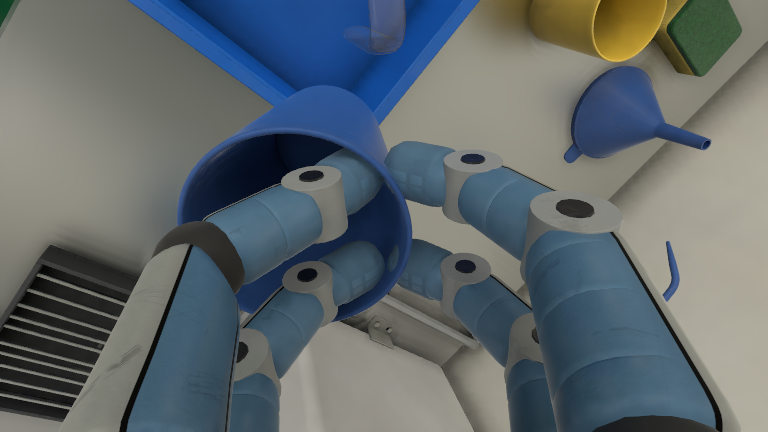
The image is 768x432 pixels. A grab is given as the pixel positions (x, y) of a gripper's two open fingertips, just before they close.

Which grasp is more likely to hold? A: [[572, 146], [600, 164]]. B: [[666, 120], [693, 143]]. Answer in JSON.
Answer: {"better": "B", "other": "slips"}

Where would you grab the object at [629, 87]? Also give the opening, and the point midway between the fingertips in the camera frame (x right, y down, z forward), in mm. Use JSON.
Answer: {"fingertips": [[663, 161], [696, 110]], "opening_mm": 57, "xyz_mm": [314, -84, 416]}

